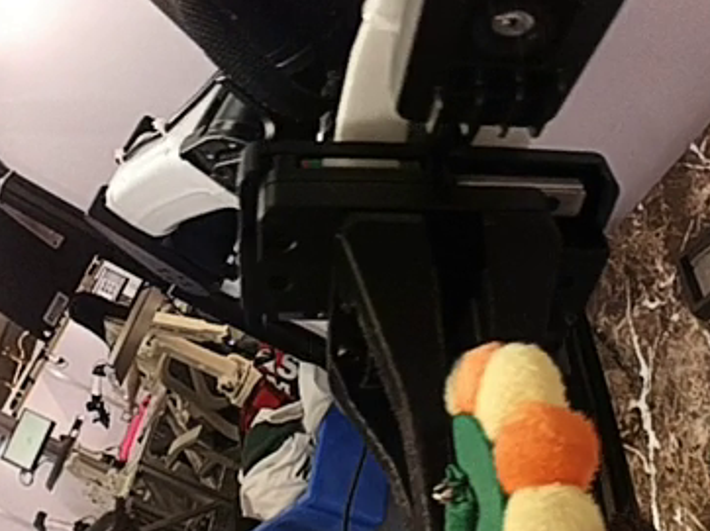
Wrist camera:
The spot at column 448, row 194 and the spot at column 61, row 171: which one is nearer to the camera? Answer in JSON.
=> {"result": "spot at column 448, row 194"}
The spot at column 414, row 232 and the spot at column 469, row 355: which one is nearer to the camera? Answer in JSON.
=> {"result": "spot at column 469, row 355"}
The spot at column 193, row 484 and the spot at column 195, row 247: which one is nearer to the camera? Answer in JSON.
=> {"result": "spot at column 195, row 247"}
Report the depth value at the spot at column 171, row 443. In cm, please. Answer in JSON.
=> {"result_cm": 335.9}
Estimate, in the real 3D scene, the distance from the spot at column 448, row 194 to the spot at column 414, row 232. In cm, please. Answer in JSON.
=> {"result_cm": 1.5}
